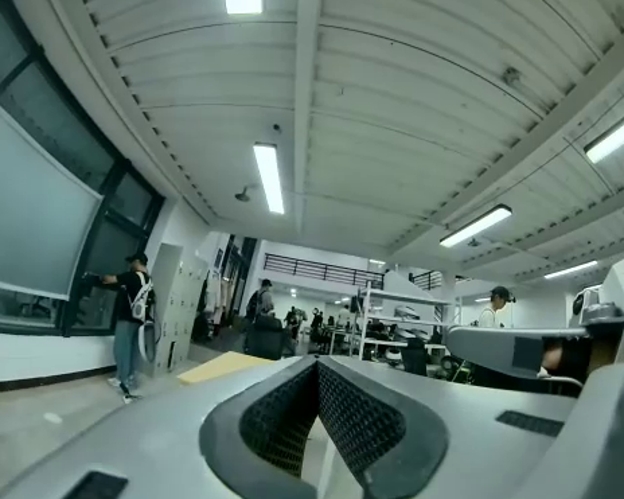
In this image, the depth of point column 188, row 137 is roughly 193 cm.
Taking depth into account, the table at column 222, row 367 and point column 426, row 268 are 407 cm apart.
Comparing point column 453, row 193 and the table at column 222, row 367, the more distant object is point column 453, row 193.
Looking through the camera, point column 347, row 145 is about 182 cm away.
